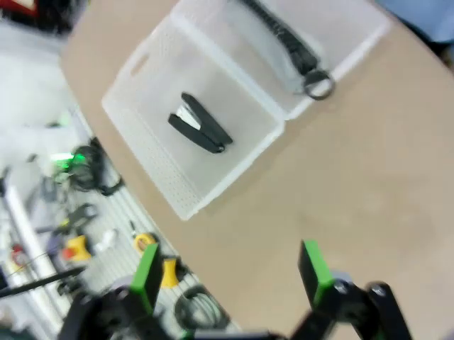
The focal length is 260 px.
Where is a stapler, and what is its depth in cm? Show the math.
Location: (193, 120)
Edges: (187, 138), (210, 114)
Size in pixels = sqrt((210 - 187)^2 + (138 - 114)^2) = 33 px
True size ≈ 5.5 cm
Distance = focal length * true size / size in pixels = 260 * 5.5 / 33 = 43.3 cm
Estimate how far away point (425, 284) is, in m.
0.31
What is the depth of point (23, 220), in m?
0.87
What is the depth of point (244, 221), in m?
0.43
